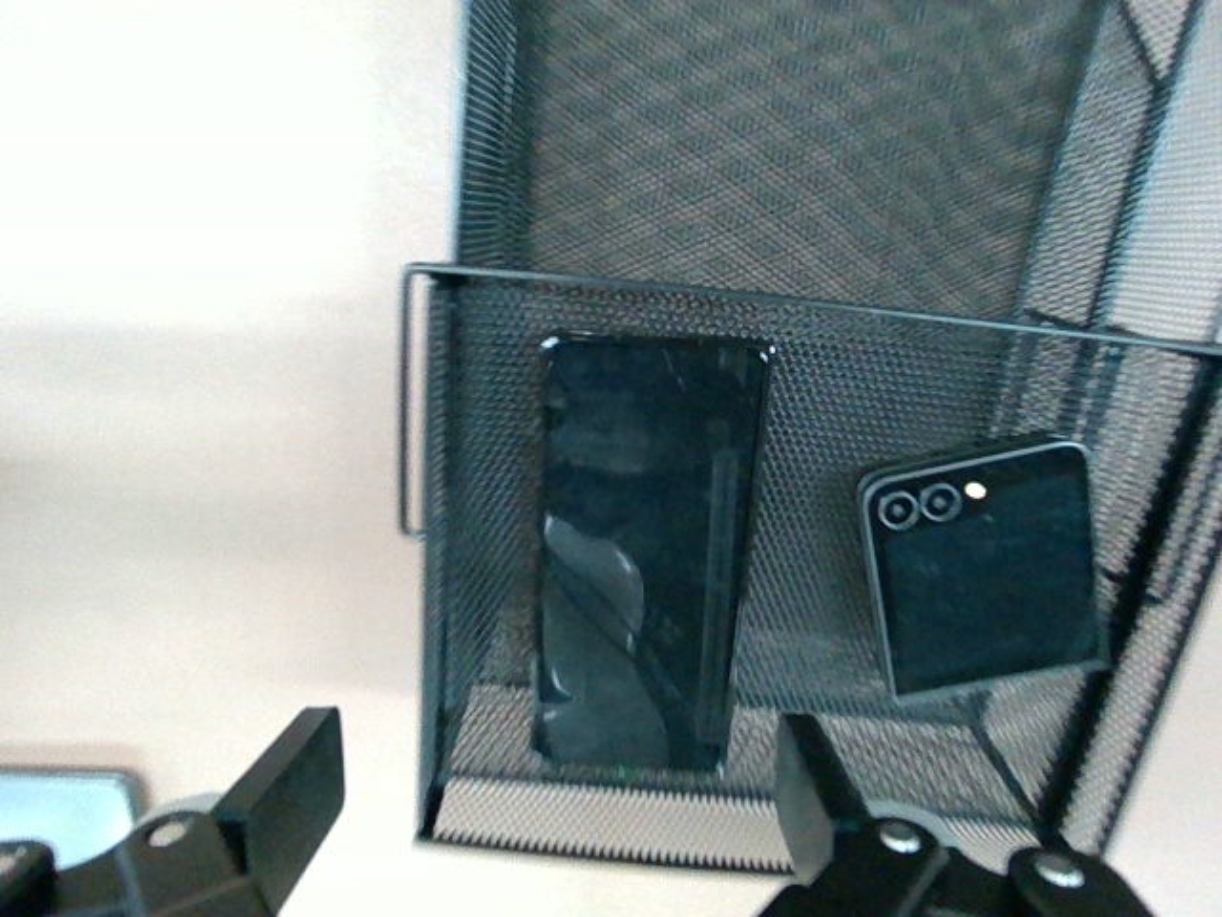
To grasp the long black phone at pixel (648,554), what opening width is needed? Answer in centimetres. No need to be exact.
approximately 7 cm
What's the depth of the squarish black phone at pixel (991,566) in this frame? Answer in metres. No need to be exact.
approximately 0.24 m
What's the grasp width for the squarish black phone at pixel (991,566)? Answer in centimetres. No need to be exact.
approximately 7 cm
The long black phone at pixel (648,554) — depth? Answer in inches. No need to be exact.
approximately 10 in
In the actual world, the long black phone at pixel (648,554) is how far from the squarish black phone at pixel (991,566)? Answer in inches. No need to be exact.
approximately 4 in
